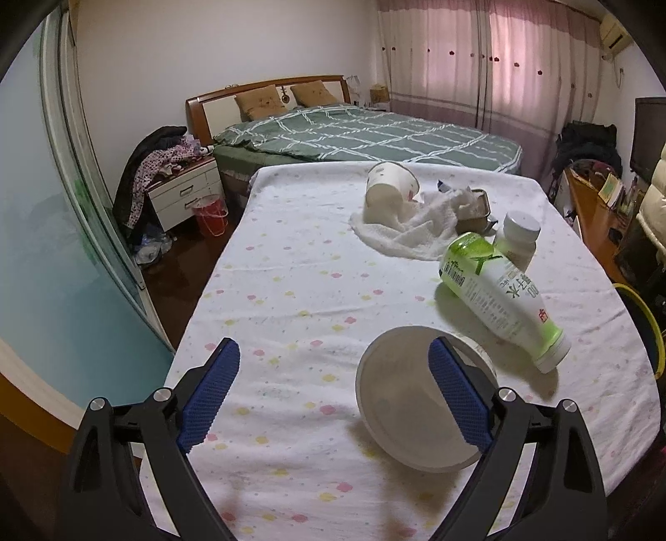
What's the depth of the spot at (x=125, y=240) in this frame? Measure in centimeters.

About 149.4 cm from the camera.

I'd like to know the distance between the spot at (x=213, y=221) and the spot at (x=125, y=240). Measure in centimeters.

approx 76.4 cm

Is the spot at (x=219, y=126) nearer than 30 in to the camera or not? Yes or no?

No.

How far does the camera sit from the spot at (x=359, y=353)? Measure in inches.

The camera is 8.1 in from the spot at (x=359, y=353).

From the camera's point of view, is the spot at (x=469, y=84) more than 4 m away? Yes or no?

No.

